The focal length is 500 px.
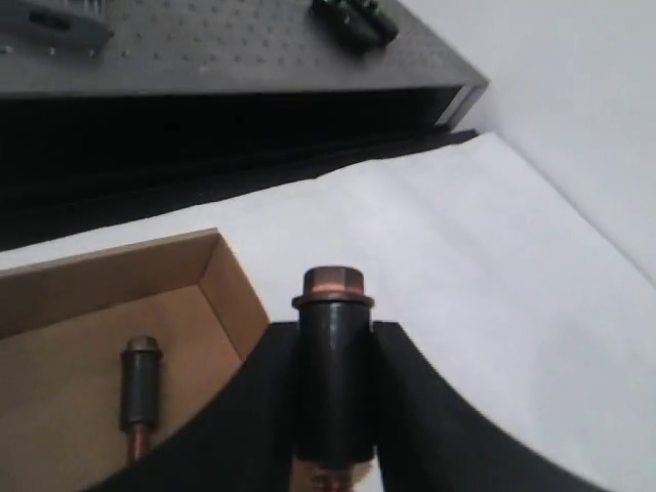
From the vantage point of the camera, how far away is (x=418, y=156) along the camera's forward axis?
51.0 cm

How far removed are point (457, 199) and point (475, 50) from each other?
0.315 metres

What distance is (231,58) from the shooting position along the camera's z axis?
0.359m

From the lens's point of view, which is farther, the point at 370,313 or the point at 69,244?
the point at 69,244

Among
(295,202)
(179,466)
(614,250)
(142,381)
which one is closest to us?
(179,466)

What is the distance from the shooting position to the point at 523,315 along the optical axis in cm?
42.2

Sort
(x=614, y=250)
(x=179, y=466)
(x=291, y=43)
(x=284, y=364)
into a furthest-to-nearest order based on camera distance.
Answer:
(x=614, y=250), (x=291, y=43), (x=284, y=364), (x=179, y=466)

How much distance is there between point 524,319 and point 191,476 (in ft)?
1.323

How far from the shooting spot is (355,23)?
48.7cm

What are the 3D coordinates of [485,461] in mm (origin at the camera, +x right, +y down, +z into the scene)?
(20, 30, 64)

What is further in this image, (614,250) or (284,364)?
(614,250)

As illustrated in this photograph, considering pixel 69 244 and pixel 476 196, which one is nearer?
pixel 69 244

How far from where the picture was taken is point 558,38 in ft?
2.079

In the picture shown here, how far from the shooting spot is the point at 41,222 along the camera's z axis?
25.3 cm

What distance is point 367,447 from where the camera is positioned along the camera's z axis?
102 mm

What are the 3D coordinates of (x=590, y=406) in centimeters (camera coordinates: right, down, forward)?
(19.9, 13.9, 38.9)

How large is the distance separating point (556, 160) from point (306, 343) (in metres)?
0.648

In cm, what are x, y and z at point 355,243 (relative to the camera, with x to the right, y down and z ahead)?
(2.0, 1.5, 37.9)

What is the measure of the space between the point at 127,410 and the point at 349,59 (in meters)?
0.344

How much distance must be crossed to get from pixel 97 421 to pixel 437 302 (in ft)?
0.800

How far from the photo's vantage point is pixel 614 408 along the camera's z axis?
401mm

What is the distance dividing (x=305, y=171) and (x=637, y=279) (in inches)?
16.03

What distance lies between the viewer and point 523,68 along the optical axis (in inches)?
26.40
